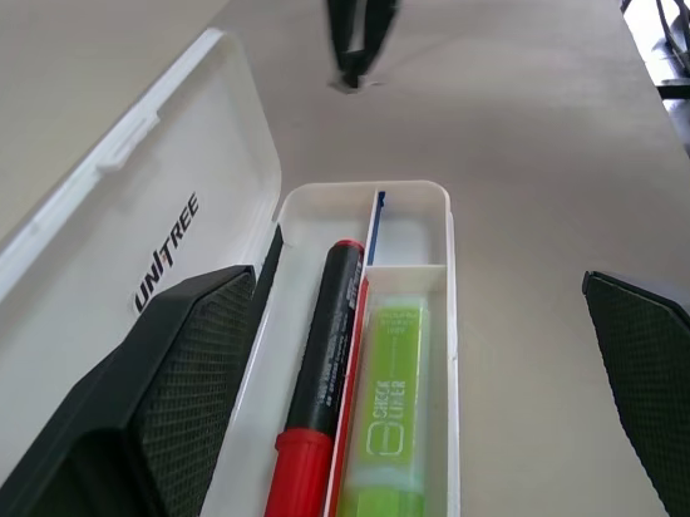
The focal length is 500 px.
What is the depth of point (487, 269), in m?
0.21
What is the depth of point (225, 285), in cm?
8.8
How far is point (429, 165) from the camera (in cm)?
26.4
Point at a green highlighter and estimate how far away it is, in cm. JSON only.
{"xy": [380, 511], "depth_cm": 13.2}
